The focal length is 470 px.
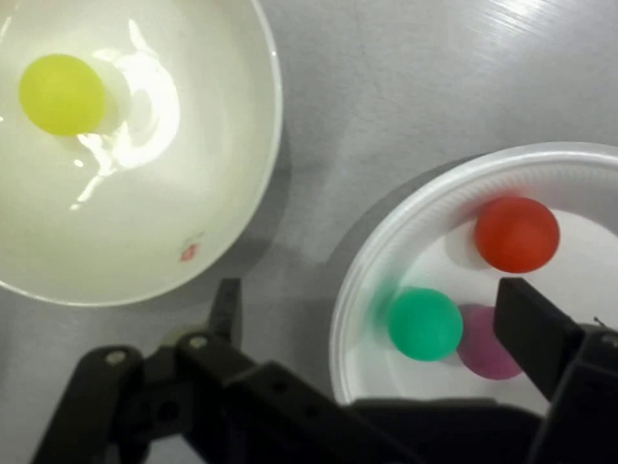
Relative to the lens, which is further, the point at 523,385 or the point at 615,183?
the point at 523,385

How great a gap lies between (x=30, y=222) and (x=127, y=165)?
5.8cm

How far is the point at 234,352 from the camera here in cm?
11.2

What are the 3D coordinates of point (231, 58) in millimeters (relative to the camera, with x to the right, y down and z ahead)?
(-39, -87, 236)

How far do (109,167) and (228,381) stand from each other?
0.197 meters

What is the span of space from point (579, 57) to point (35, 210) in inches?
11.55

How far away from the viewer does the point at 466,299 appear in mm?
283

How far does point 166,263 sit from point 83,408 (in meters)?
0.146

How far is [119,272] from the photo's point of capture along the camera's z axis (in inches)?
9.09

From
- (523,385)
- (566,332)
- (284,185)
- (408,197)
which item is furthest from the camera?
(523,385)

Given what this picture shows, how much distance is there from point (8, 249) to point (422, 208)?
20.3 cm

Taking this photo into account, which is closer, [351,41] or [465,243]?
[351,41]

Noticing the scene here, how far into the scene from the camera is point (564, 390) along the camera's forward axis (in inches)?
3.72

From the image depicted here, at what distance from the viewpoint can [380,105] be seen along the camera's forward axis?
0.851 feet

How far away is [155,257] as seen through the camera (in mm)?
239

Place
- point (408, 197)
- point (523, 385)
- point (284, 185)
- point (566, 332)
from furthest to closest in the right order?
point (523, 385), point (284, 185), point (408, 197), point (566, 332)

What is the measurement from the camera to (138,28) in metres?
0.243

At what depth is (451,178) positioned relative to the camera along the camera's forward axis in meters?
0.244

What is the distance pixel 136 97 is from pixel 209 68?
4.3cm

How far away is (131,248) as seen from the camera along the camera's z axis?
243 millimetres

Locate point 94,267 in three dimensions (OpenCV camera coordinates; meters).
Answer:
(-0.108, 0.018, 0.231)

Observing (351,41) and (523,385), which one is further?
(523,385)

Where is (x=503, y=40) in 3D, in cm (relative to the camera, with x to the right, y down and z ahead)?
(9.9, -9.9, 25.2)
